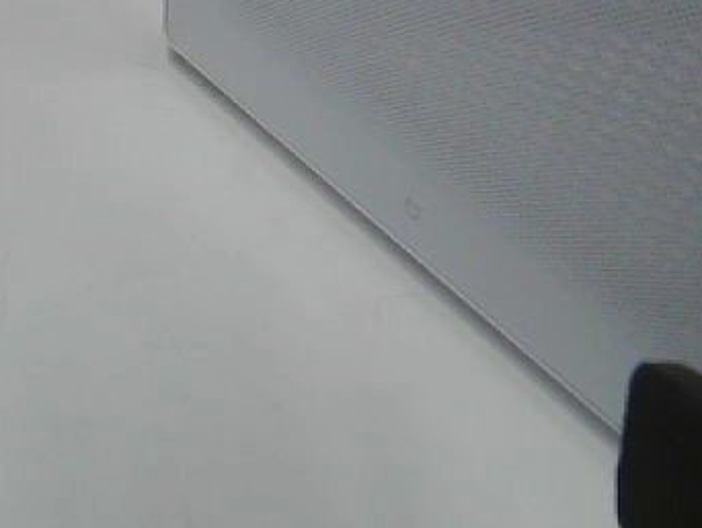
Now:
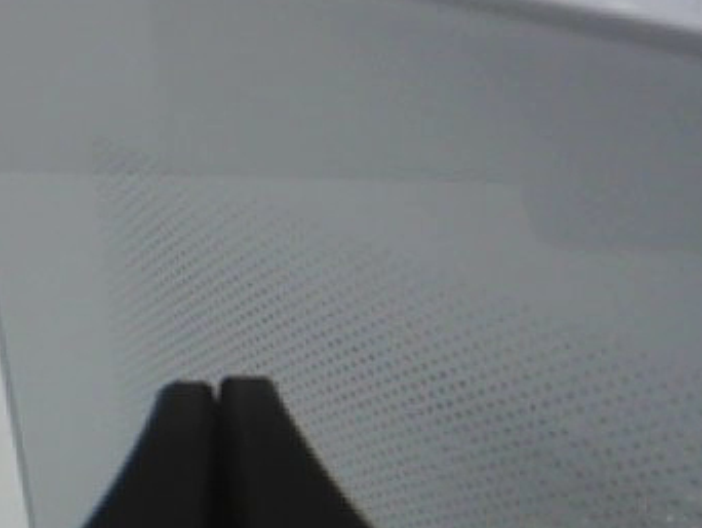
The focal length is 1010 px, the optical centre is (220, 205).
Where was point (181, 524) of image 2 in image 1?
on the gripper
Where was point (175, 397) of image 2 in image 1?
on the gripper
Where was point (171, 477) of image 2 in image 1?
on the gripper
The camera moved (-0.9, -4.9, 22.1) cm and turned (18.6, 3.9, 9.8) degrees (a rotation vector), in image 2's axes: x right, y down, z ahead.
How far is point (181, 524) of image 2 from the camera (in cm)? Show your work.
Match in image 1: it moves with the camera, so can't triangulate
Depth: about 8.7 cm
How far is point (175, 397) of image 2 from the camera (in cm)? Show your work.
Match in image 1: it moves with the camera, so can't triangulate
Depth: about 11.2 cm
